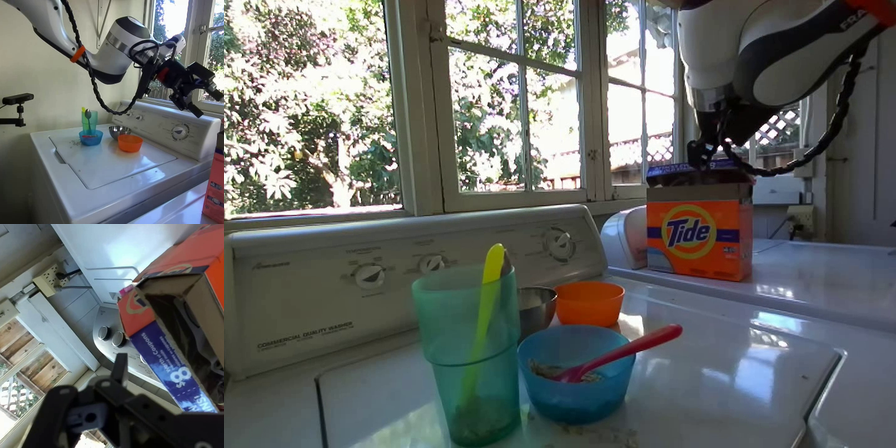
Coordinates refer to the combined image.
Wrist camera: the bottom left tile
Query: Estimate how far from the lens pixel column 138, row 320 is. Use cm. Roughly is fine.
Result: 19
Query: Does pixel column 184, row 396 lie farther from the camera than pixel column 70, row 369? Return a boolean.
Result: False
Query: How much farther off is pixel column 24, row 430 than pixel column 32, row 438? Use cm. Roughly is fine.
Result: 96
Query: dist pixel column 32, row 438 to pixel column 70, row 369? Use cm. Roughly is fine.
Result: 104
